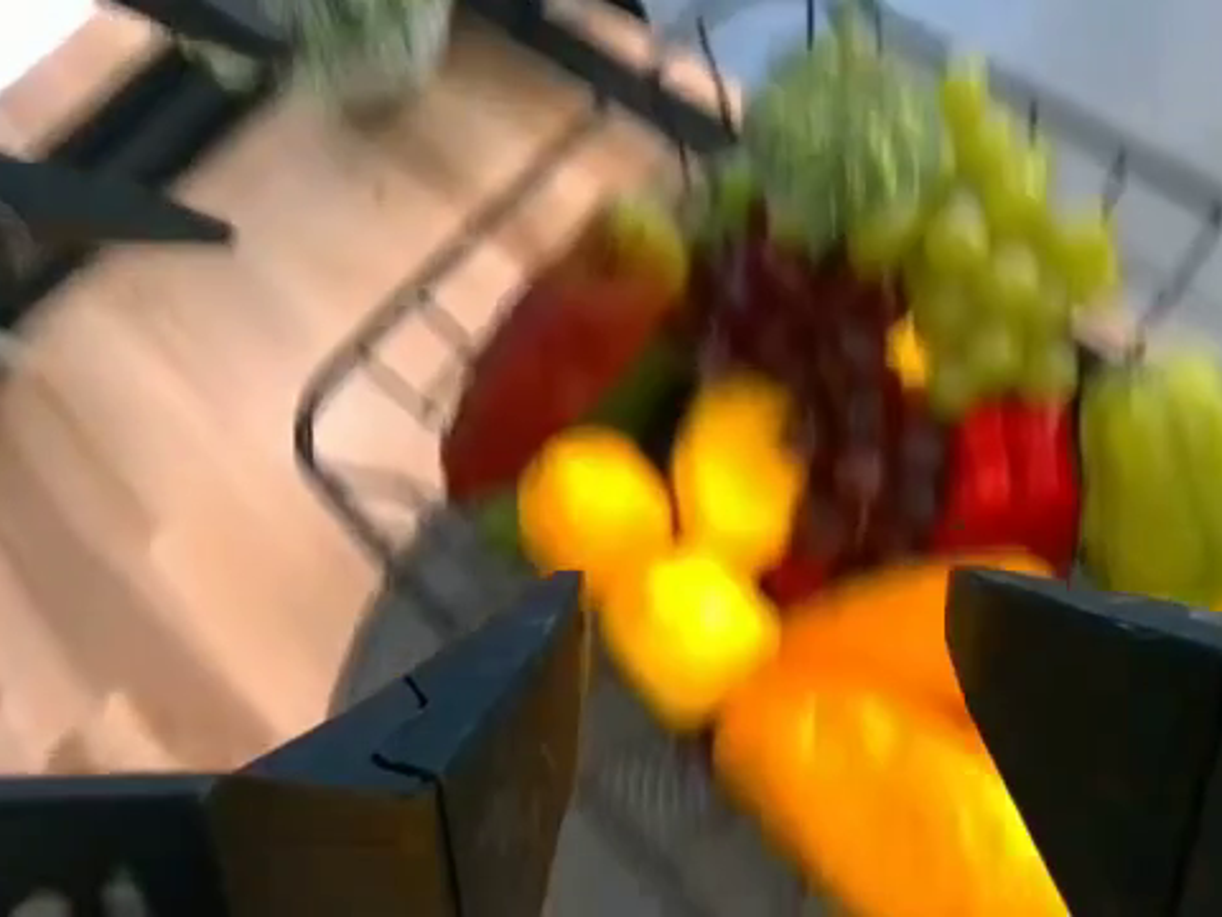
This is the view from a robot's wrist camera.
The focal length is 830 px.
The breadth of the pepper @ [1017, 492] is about 4.0 cm.
